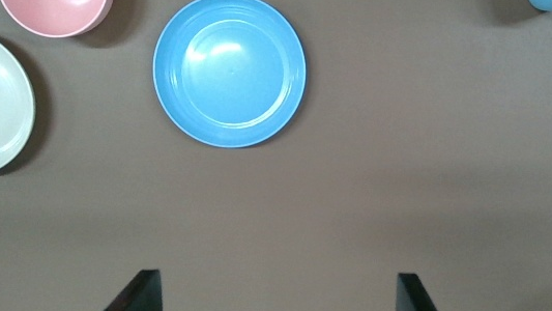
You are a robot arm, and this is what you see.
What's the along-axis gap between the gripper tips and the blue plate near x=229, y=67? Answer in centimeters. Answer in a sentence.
The along-axis distance from the fingertips to the blue plate near x=229, y=67 works out to 39.2 cm.
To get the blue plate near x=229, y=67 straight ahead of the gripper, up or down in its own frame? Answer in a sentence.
In gripper coordinates, pointing straight at the blue plate near x=229, y=67 requires the gripper to move up.
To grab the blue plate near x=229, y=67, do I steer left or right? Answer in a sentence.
With the gripper as reference, the blue plate near x=229, y=67 sits to the left.
